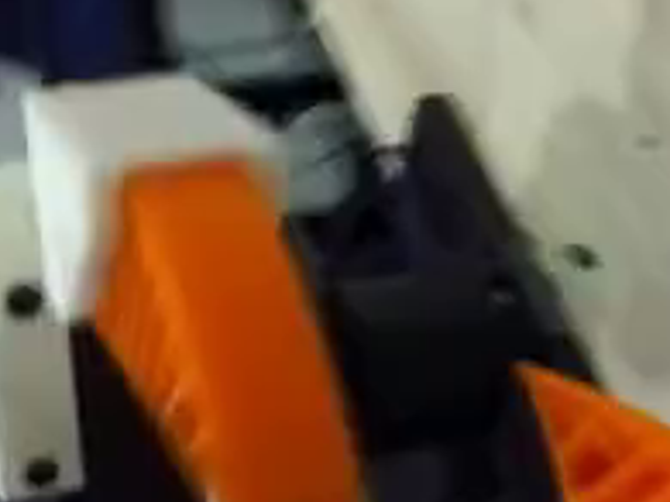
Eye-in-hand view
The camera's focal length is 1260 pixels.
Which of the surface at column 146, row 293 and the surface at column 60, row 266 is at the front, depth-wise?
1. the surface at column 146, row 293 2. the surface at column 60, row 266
1.
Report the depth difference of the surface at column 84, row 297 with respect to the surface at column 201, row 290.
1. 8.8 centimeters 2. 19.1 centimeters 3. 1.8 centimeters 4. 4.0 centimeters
4.
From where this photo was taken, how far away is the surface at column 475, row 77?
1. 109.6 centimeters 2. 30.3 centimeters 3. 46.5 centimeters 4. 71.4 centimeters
3.
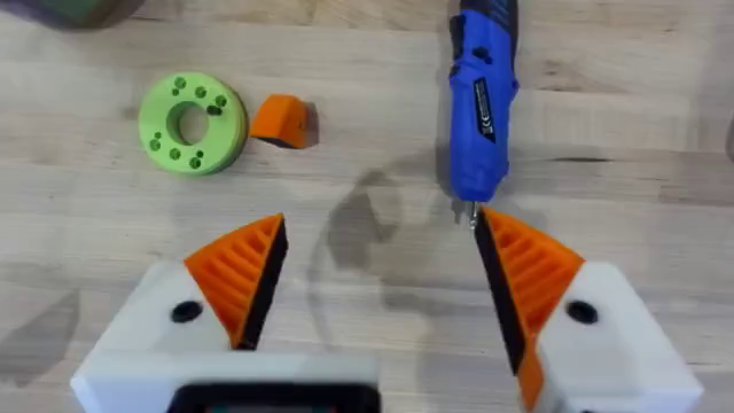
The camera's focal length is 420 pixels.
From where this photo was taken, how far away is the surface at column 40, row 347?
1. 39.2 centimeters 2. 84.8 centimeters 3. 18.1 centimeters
1.
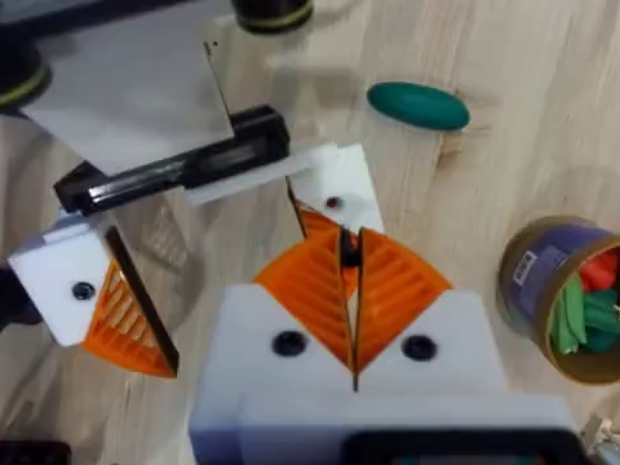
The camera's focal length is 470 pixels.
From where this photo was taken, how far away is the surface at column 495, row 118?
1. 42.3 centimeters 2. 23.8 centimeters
1.
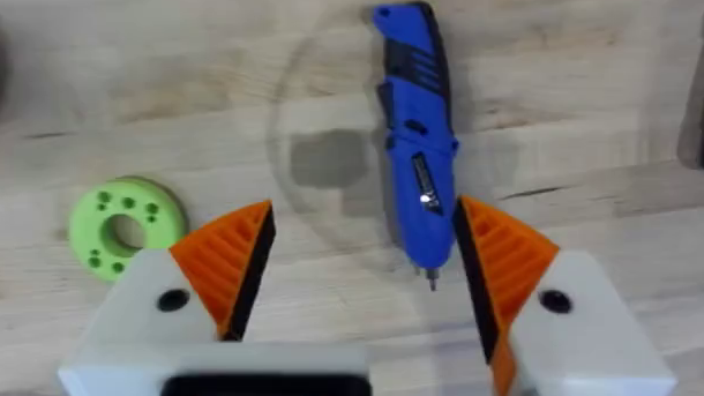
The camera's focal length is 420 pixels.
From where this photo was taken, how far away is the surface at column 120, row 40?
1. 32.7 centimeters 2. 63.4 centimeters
1.
